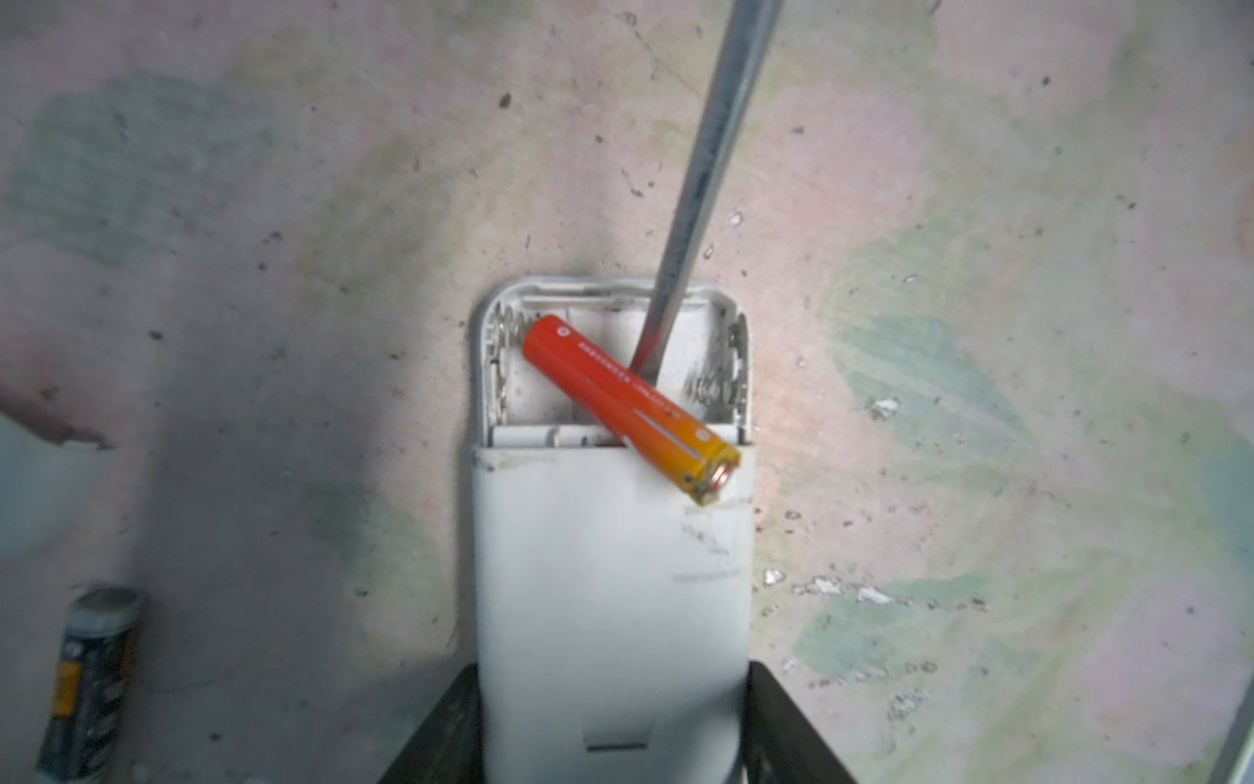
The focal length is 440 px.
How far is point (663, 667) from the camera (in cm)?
8.4
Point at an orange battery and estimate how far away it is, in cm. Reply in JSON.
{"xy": [699, 461], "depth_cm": 7.3}
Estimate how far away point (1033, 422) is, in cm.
10.1
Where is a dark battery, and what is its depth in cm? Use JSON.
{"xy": [98, 646], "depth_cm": 8.3}
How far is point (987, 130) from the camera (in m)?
0.094
